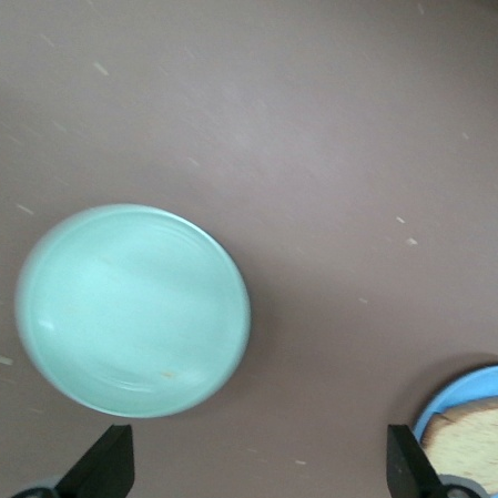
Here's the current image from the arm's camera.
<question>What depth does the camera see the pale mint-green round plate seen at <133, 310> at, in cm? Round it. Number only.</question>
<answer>41</answer>
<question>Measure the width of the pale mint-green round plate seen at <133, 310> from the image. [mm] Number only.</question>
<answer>218</answer>
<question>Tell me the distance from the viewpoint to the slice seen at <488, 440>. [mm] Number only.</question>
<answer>456</answer>
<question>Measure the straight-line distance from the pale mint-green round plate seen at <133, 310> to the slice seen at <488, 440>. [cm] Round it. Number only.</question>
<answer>39</answer>
